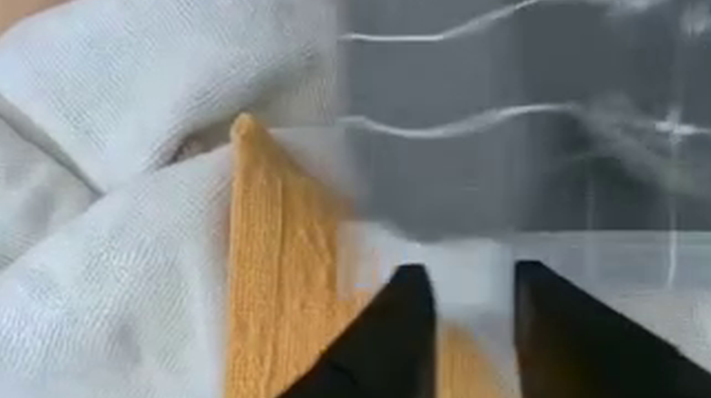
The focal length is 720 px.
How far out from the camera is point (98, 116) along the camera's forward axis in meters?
0.232

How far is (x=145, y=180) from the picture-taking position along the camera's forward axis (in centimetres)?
22.1

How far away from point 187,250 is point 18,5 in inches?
6.05

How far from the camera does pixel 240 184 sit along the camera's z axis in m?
0.193

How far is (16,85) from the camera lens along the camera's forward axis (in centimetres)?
24.7

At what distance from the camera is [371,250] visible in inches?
7.75

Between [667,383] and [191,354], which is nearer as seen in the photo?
[667,383]

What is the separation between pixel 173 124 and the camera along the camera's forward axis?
22.3 cm

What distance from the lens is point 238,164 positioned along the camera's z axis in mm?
196

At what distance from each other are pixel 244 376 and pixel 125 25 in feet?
0.400

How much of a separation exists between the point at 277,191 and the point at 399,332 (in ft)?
0.390

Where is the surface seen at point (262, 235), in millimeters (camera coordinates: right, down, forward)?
(-24, 9, 189)

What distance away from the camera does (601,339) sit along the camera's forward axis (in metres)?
0.077

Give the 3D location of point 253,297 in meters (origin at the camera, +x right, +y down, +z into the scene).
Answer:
(-0.026, 0.025, 0.187)

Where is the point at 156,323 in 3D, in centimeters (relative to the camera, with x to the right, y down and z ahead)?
(-6.0, 3.8, 22.2)

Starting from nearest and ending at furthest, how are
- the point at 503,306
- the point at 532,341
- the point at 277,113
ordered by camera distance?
the point at 532,341
the point at 503,306
the point at 277,113

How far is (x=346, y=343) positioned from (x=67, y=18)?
0.209m

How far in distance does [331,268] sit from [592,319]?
0.379 feet

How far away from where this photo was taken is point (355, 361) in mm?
72

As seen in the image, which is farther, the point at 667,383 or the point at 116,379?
the point at 116,379

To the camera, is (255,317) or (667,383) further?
(255,317)

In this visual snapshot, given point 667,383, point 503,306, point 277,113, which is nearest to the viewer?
point 667,383
